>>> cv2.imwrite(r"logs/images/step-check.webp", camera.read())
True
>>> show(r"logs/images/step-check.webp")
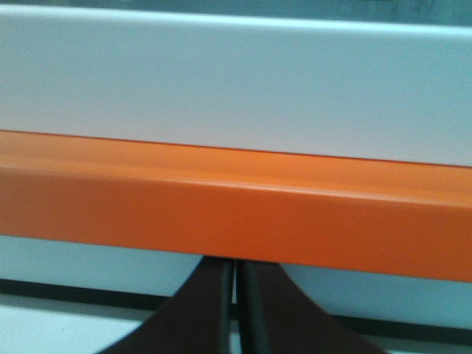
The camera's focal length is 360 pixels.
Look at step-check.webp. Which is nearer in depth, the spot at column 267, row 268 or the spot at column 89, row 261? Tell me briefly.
Looks like the spot at column 267, row 268.
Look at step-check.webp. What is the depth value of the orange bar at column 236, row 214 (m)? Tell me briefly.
Approximately 0.09 metres.
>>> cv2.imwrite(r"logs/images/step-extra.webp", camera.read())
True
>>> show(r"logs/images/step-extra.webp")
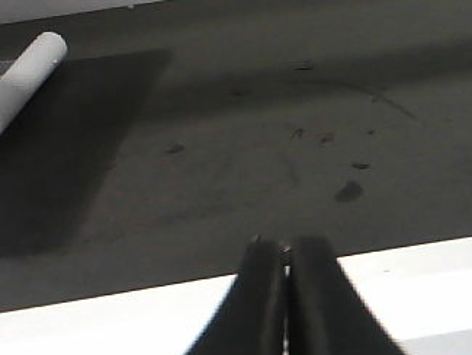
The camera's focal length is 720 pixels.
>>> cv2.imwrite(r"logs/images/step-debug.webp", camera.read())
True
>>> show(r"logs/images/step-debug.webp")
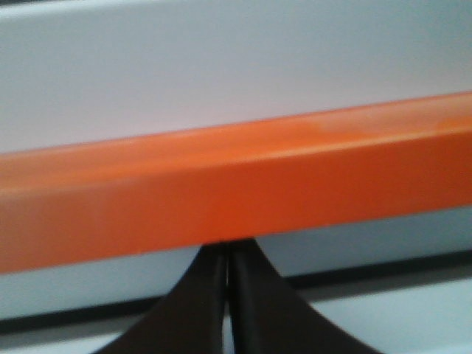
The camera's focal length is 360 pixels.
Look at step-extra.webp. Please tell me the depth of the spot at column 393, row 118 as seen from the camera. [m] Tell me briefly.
Roughly 0.57 metres from the viewpoint.
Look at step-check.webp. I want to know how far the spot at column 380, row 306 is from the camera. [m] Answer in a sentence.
It's roughly 0.13 metres from the lens.
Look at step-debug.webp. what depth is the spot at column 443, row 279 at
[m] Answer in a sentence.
I'd say 0.15 metres.
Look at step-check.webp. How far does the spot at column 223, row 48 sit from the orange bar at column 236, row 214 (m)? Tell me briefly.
Estimated: 0.04 metres.
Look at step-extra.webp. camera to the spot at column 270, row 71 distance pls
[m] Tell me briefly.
0.72 metres, roughly.
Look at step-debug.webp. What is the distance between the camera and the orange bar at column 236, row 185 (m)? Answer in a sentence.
The camera is 0.09 metres from the orange bar at column 236, row 185.
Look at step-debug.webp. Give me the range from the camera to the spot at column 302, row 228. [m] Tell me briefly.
Roughly 0.09 metres from the viewpoint.
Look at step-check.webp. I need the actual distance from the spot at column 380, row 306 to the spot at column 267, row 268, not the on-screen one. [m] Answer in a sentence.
It comes to 0.07 metres.
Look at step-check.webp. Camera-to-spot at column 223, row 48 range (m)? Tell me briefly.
0.10 metres or so.
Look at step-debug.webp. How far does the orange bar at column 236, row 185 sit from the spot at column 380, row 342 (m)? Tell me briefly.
Roughly 0.10 metres.
